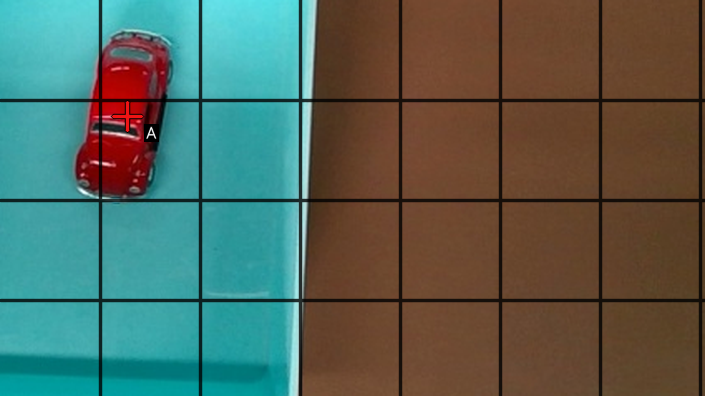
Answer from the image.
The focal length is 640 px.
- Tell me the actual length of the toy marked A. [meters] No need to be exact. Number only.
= 0.10
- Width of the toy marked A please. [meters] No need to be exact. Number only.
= 0.04
